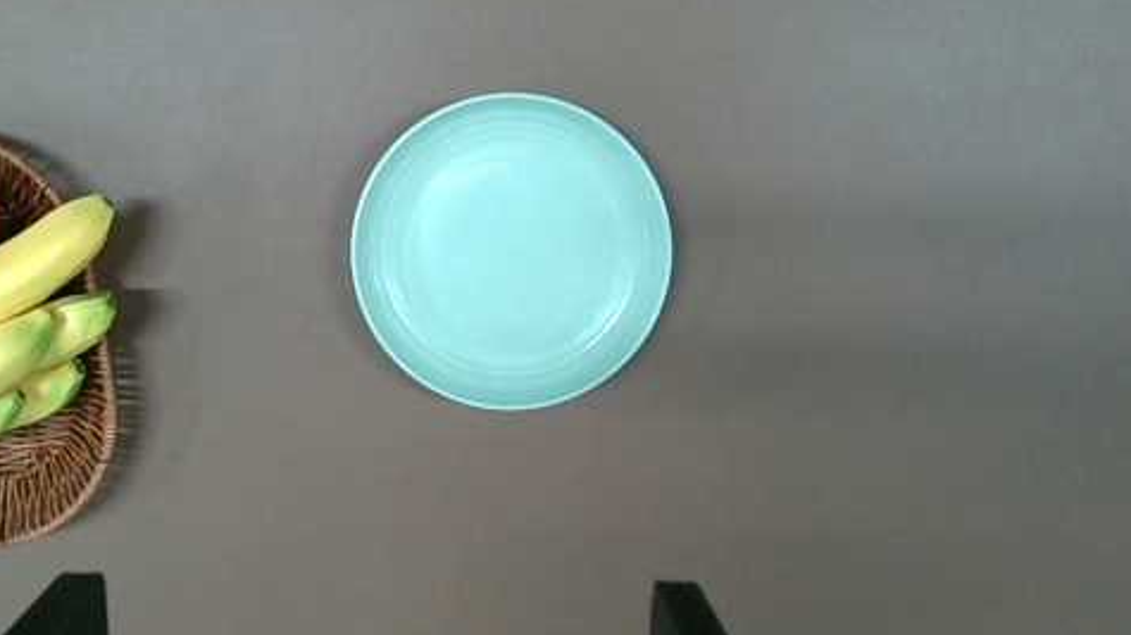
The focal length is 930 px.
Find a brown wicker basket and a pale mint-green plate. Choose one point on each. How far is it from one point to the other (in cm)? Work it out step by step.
Brown wicker basket: pixel (5, 491), depth: about 62.9 cm
Pale mint-green plate: pixel (513, 246), depth: about 59.2 cm
Gap in the image plane: about 38.2 cm
Depth gap = 62.9 - 59.2 = 3.7 cm
Total distance = sqrt(gap in the image plane^2 + depth gap^2) = sqrt(38.2^2 + 3.7^2) = 38.4 cm
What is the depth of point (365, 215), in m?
0.576
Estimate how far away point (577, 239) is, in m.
0.588
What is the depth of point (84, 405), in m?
0.607
